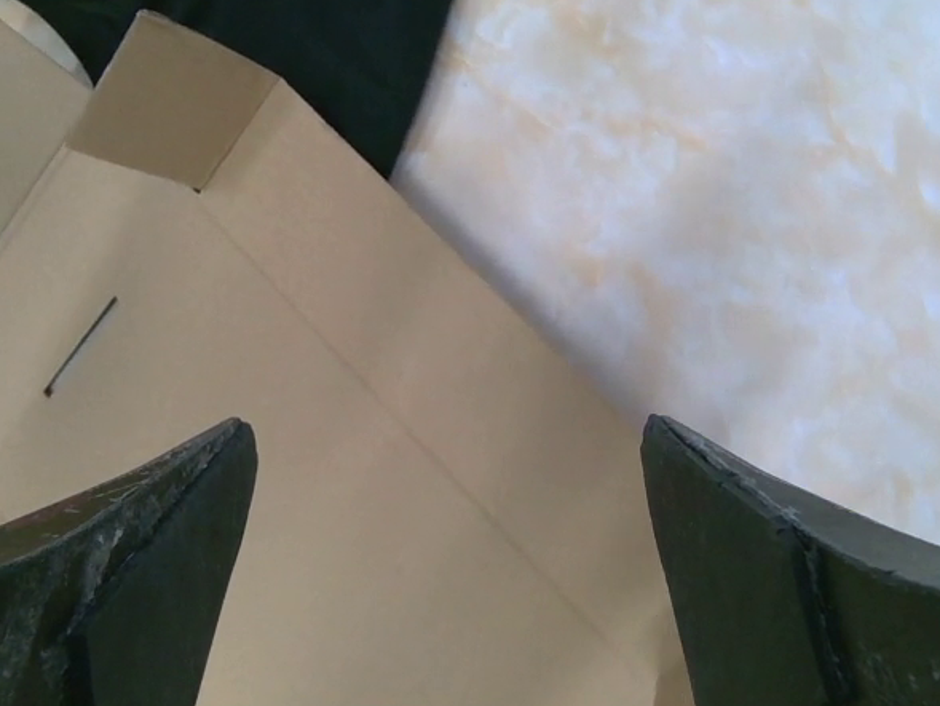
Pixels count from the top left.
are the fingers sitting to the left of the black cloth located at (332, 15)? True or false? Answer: False.
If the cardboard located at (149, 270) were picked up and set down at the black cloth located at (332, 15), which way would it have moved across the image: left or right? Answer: Right.
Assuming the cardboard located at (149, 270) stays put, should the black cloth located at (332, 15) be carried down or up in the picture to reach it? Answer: Down.
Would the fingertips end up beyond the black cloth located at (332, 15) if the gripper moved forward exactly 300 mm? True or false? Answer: True.
